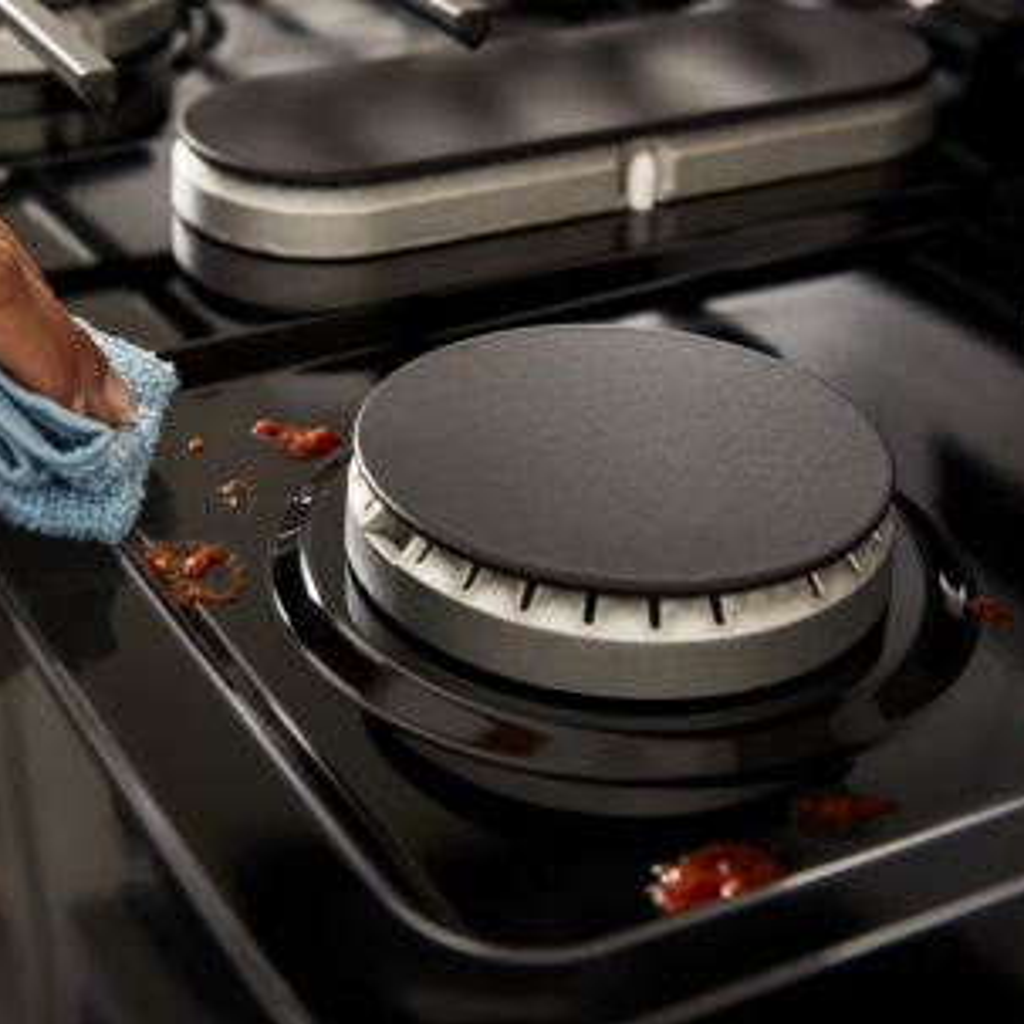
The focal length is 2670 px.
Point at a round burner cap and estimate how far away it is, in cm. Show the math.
Pixel: (626, 457)
Edge pixels: (356, 437), (890, 484)
Span in the image = sqrt((890 - 356)**2 + (484 - 437)**2) = 536 px
Actual span ~ 9.8 cm
Distance = focal length * actual span / span in the image = 2670 * 9.8 / 536 = 48.8 cm
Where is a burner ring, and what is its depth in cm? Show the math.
Pixel: (623, 724)
Edge pixels: (305, 650), (941, 691)
Span in the image = sqrt((941 - 305)**2 + (691 - 650)**2) = 637 px
Actual span ~ 11.2 cm
Distance = focal length * actual span / span in the image = 2670 * 11.2 / 637 = 46.9 cm
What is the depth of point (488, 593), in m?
0.46
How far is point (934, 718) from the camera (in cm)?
46.9
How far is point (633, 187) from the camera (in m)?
0.62
